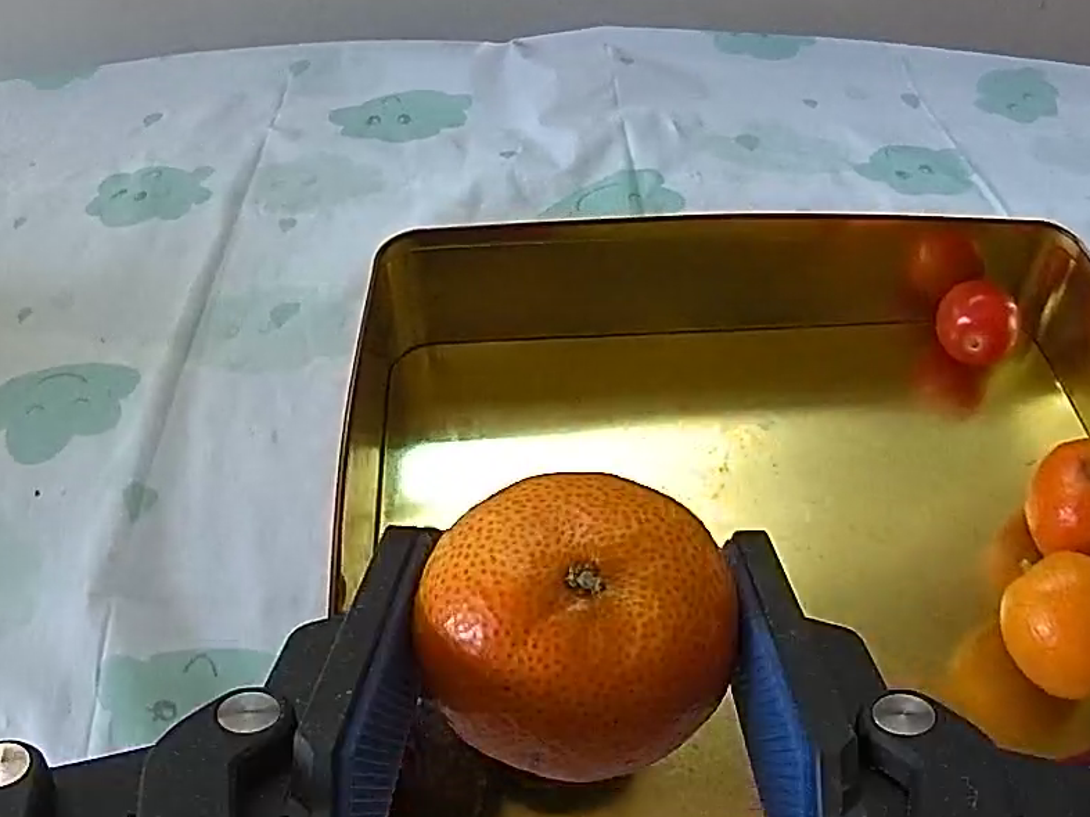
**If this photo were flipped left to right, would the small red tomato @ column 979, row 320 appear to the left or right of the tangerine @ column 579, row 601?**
left

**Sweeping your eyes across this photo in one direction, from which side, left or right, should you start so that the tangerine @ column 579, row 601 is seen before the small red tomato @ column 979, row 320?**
left

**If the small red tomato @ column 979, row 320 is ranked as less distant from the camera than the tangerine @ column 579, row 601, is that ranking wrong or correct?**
wrong

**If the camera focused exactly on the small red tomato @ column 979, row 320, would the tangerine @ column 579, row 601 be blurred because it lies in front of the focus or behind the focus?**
in front of the focus

